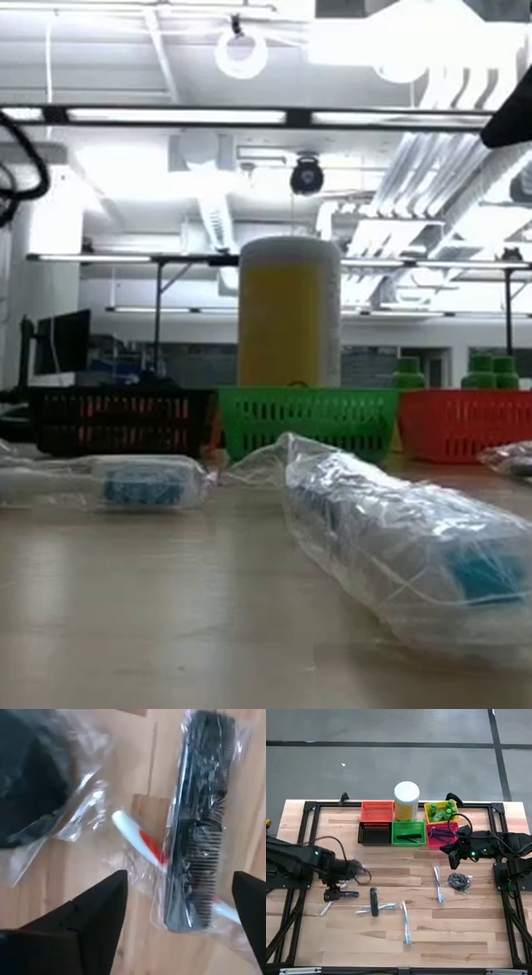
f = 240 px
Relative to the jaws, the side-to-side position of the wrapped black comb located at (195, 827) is 1.0 cm to the right.
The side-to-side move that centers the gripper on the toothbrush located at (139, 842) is 2.2 cm to the left.
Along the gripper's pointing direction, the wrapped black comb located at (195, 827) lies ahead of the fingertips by 3.3 cm.
